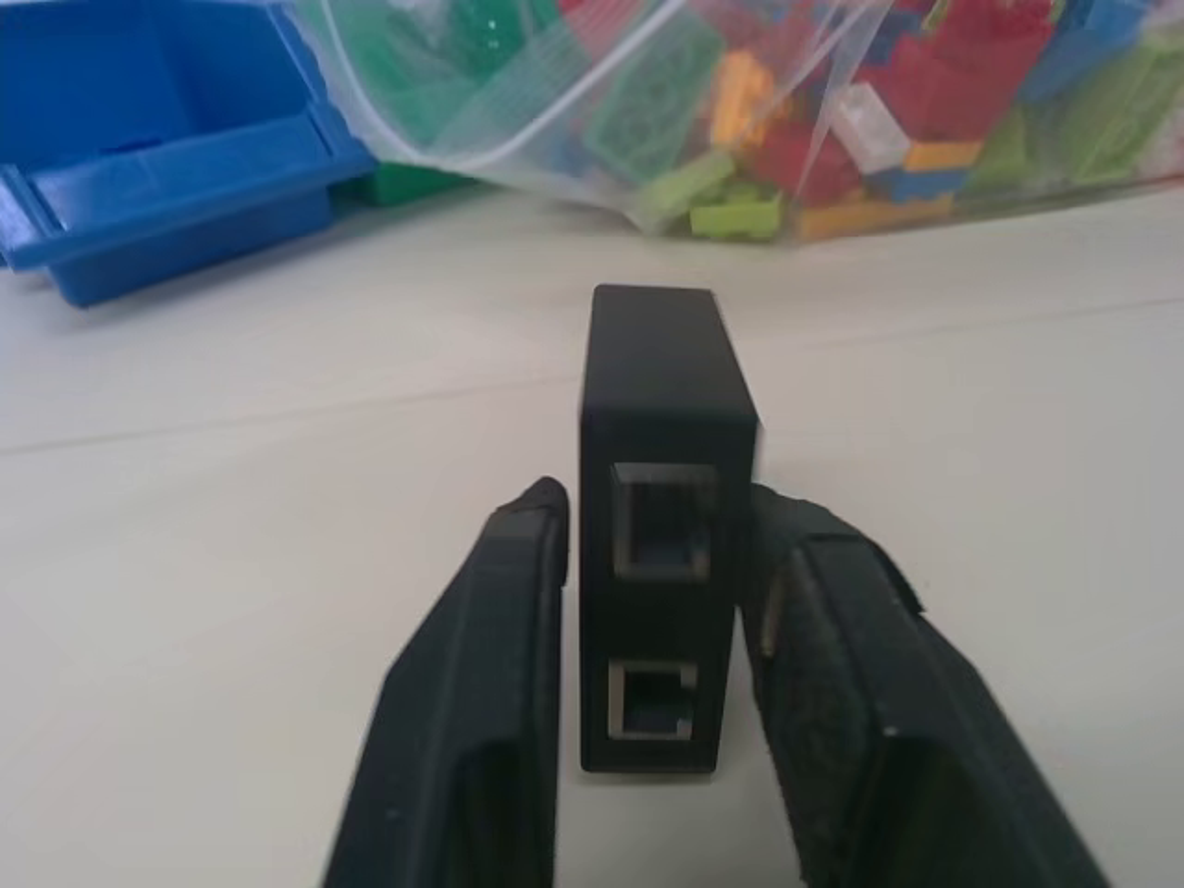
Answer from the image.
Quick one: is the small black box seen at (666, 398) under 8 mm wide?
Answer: No.
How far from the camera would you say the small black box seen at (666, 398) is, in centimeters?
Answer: Somewhere near 8 cm.
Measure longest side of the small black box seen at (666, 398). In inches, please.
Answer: I'd put the small black box seen at (666, 398) at 3 in.
